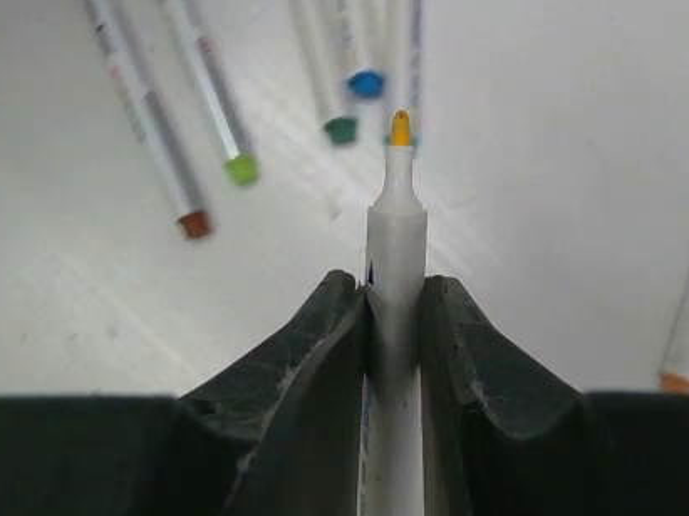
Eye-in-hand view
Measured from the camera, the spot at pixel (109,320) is 242 mm away.
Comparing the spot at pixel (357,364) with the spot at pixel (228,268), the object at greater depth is the spot at pixel (228,268).
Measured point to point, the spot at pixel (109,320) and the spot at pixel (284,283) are 63 mm apart.
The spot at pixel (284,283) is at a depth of 238 mm.
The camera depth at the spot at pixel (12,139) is 248 mm.
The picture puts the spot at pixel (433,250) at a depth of 235 mm.
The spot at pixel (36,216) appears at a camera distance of 246 mm.
